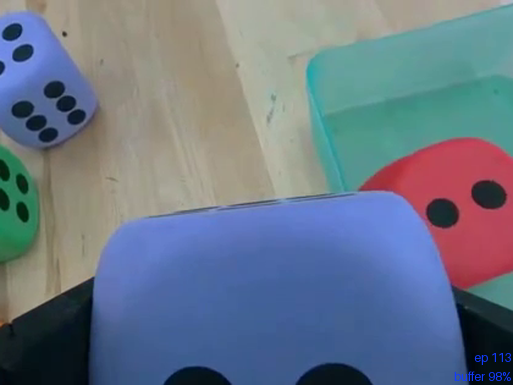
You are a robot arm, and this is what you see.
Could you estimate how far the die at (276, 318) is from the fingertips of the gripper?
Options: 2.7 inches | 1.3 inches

1.3 inches

